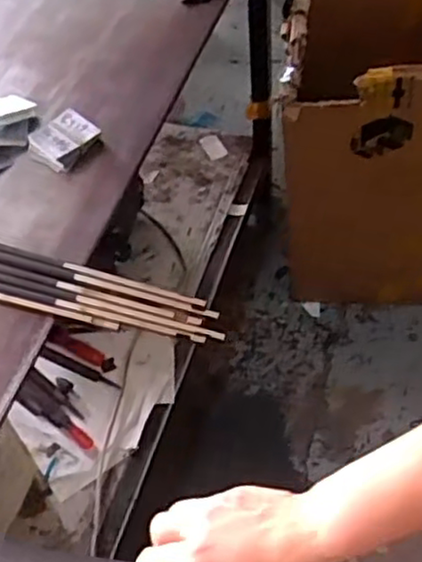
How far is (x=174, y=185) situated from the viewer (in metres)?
1.702

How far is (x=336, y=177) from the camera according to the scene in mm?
1348

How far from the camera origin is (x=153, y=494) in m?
1.293

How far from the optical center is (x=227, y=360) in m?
1.617

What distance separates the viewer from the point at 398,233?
1483 mm

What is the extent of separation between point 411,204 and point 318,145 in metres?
0.265

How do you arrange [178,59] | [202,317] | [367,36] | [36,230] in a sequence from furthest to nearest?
[367,36] → [178,59] → [36,230] → [202,317]

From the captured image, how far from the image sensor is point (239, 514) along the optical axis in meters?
0.469

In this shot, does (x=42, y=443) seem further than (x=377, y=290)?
No

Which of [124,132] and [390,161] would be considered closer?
[124,132]

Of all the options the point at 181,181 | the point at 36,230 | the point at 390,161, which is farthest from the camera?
the point at 181,181

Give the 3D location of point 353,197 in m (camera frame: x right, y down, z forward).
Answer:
(0.286, -0.168, 1.398)

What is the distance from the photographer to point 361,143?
1.272 metres

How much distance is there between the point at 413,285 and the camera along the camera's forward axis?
5.340 ft

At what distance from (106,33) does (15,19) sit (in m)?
0.144

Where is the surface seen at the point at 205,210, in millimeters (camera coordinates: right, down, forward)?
(-13, -167, 1662)

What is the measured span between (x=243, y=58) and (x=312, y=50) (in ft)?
2.898

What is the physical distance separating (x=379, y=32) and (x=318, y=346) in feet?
2.360

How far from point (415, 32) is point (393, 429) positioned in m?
0.879

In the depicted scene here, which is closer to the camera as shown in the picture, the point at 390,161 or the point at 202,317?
the point at 202,317

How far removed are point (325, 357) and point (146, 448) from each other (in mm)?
493

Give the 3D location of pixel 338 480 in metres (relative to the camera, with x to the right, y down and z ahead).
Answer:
(0.086, 0.134, 0.467)

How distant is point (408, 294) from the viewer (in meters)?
1.658
